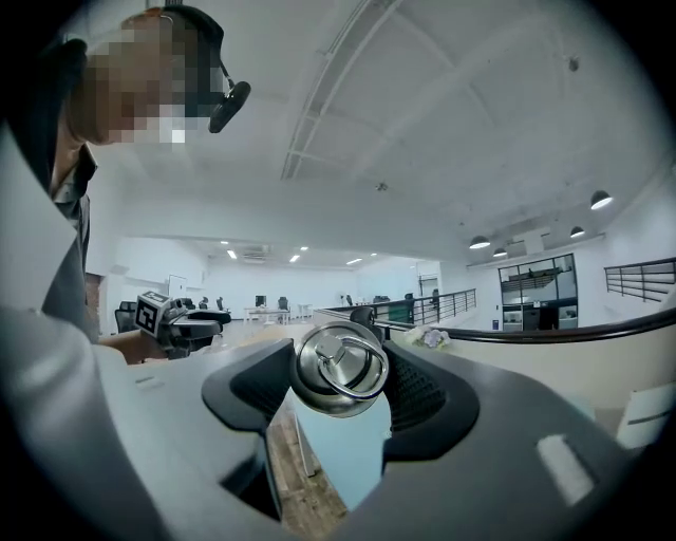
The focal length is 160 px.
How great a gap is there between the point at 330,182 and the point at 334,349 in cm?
354.2

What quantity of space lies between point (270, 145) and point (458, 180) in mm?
3632

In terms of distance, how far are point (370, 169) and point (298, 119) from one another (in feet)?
5.39

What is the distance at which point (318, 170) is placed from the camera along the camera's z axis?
9.052ft

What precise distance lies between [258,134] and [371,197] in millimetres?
2598

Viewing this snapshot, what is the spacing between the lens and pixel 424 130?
6.000ft

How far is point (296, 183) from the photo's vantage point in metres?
2.86

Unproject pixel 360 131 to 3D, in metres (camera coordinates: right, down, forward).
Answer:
(0.312, -2.007, 1.981)

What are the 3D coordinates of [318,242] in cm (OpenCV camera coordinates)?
(-40.6, -41.5, 295.9)

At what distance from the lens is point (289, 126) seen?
5.487 ft

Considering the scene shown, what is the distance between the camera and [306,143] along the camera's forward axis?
1.93 m

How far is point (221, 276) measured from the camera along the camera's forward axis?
539.2cm

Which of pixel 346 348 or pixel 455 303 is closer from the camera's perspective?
pixel 346 348

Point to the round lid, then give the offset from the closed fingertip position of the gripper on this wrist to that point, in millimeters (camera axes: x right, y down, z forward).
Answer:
[340, 366], offset (7, 8, -21)

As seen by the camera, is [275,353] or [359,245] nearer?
[275,353]

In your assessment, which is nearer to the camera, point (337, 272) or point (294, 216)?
point (294, 216)

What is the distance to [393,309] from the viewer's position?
3.53 meters

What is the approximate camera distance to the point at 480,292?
17.807ft
